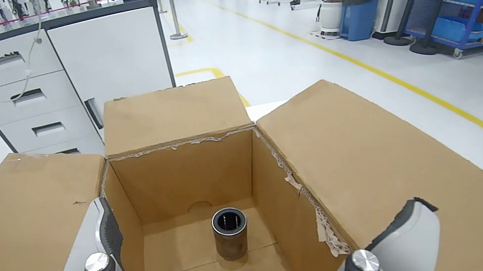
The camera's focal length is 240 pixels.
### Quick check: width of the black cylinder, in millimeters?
approx. 48 millimetres

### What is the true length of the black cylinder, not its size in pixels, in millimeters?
approx. 81 millimetres

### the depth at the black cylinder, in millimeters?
approx. 339 millimetres

